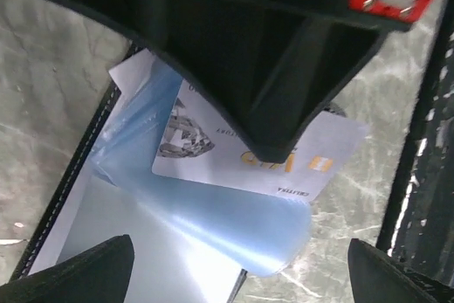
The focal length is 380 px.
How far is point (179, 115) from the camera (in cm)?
14.6
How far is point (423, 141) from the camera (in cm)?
21.6
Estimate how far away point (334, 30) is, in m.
0.108
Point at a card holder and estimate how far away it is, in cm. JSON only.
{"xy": [182, 293], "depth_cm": 20.1}
